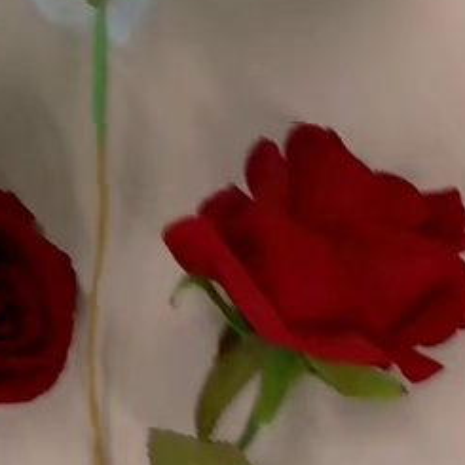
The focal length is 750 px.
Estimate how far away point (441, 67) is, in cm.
24.7
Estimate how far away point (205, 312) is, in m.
0.28
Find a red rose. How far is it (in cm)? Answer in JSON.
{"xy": [336, 253], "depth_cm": 19.9}
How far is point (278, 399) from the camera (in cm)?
23.7
